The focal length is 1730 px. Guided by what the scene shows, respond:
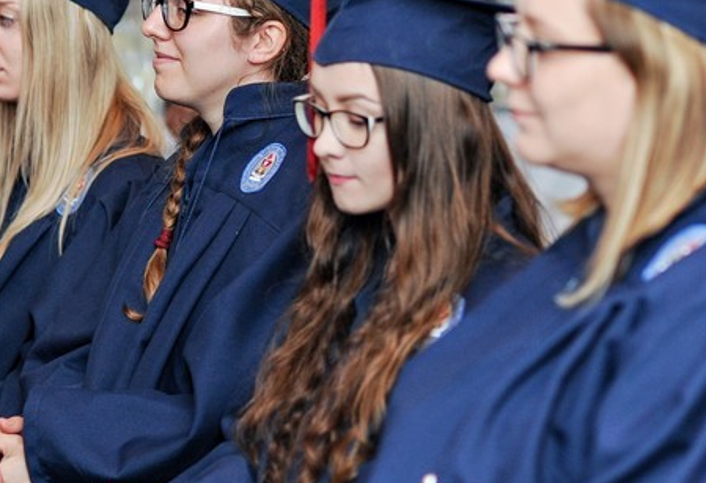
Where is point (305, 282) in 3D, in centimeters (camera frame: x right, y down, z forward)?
(-6, 5, 229)

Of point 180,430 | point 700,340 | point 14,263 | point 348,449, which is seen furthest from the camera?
point 14,263

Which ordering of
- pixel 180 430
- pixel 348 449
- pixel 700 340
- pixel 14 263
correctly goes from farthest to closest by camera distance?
1. pixel 14 263
2. pixel 180 430
3. pixel 348 449
4. pixel 700 340

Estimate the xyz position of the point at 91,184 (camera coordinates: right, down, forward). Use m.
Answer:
(-0.46, -0.10, 3.00)

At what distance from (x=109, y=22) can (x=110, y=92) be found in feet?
0.40

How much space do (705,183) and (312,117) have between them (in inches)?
25.8

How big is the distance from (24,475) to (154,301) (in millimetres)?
319

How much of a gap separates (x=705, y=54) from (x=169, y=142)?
241 centimetres

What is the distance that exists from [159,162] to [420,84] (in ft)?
3.40

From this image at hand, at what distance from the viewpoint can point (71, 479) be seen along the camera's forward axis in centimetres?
243

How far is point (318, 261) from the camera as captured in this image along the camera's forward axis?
2250mm

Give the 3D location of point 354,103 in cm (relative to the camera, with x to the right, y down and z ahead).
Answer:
(0, -17, 212)

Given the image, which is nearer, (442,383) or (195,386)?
(442,383)

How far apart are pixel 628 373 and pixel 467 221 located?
19.0 inches

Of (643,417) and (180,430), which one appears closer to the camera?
(643,417)

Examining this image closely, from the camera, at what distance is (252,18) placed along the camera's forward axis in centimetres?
270

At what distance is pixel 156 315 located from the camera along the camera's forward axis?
2558 millimetres

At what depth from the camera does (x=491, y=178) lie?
2.16 meters

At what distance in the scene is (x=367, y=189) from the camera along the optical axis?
2.13 meters

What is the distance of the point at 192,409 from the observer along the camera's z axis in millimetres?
2422

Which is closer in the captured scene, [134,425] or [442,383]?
[442,383]

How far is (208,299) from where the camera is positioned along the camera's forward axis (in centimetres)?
252

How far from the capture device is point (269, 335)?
240 cm
